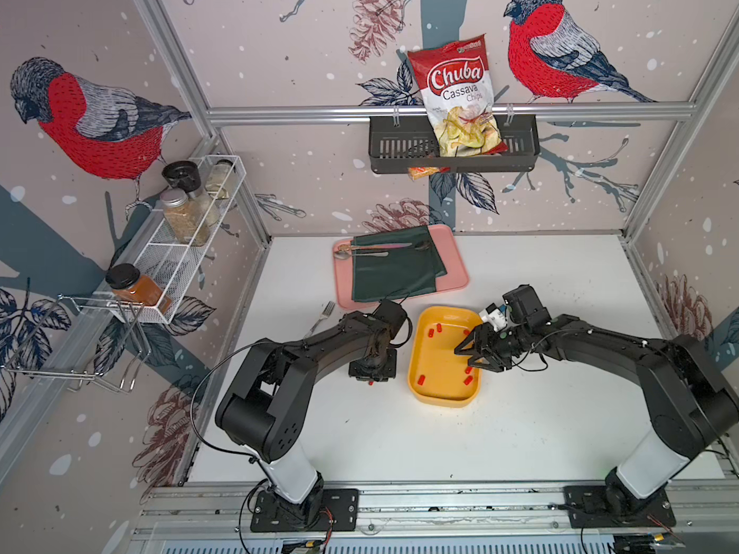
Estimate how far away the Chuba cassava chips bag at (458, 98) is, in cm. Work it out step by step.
Endpoints: (446, 41), (470, 156)
Actual size ≈ 24.9 cm
Size in pixels = sqrt((470 - 446)^2 + (156 - 41)^2) = 117 px
Focal length ≈ 380 px
Distance from the camera = focal length * actual size / size in pixels = 380 * 24.9 / 117 = 80.9 cm
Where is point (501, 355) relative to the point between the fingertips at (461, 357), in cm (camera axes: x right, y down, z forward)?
7.7, -2.3, -7.2
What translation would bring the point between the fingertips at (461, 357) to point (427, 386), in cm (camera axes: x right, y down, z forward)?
-7.8, 7.7, 3.8
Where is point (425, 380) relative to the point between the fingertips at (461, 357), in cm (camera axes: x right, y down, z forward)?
-8.2, 6.7, 5.0
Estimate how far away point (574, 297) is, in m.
1.074
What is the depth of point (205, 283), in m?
0.974
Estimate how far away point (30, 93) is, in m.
0.565
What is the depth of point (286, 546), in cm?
71.9
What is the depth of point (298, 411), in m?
0.486
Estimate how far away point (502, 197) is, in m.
1.202
